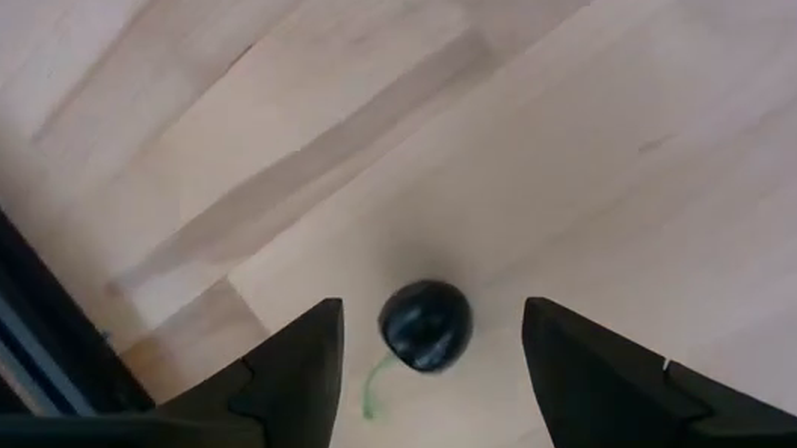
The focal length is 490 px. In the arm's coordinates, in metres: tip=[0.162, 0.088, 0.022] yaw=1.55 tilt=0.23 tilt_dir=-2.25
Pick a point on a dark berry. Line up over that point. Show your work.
Dark berry: pixel (424, 328)
Where the gripper would land: (431, 286)
Error right in the image ≈ -0.001 m
Error up in the image ≈ -0.010 m
Image right, in the arm's axes = (cos(yaw), sin(yaw)) = (cos(1.55), sin(1.55)) = (0.021, 1.000)
Image up, in the arm's axes = (-sin(yaw), cos(yaw)) = (-1.000, 0.021)
Move = error right × image right + error up × image up = -0.001 × (0.021, 1.000) + (-0.010) × (-1.000, 0.021) = (0.010, -0.001) m
Goal = tip + move = (0.162, 0.088) + (0.010, -0.001) = (0.172, 0.087) m
Length of the move = √(0.010² + (-0.001)²) = 0.010 m
Lined up already (within 0.02 m)? 0.010 < 0.02, so yes
